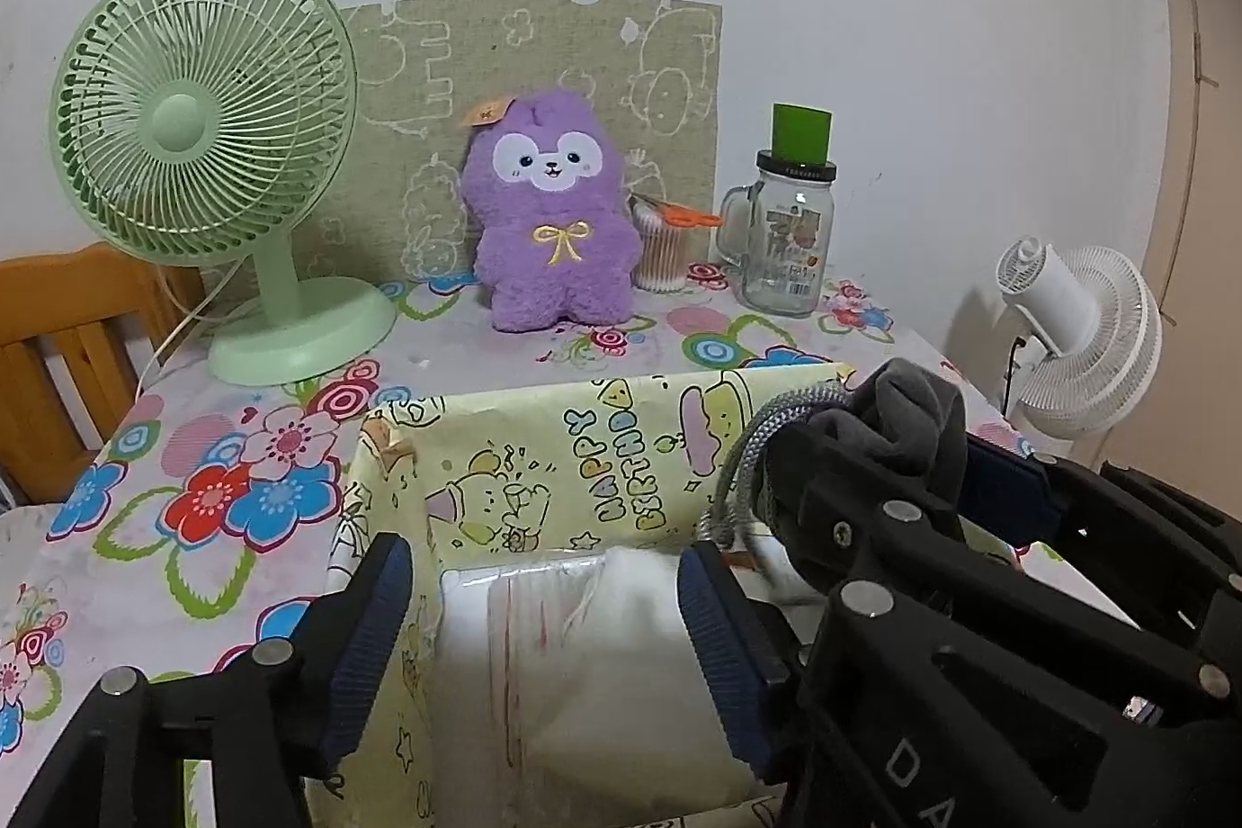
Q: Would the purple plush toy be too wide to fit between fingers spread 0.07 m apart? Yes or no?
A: yes
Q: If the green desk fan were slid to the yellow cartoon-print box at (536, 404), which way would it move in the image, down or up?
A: down
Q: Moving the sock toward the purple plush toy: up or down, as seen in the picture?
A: up
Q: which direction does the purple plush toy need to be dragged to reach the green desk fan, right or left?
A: left
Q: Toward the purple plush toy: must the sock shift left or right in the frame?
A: left
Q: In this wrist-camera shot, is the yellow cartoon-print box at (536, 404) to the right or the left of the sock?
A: left
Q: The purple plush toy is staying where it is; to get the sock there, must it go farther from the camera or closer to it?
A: farther
